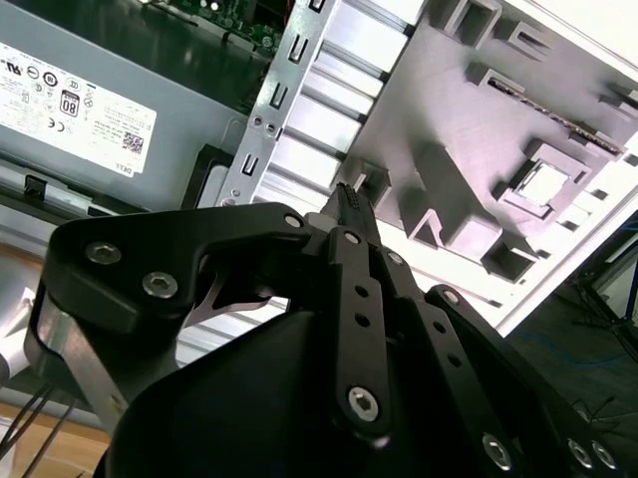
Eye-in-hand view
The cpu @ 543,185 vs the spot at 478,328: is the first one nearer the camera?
No
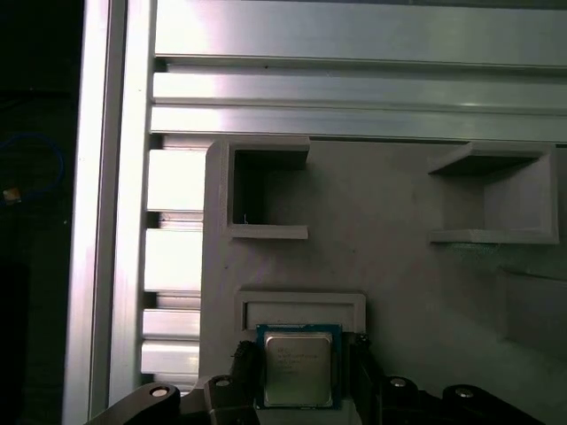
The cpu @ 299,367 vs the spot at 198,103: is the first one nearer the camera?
Yes
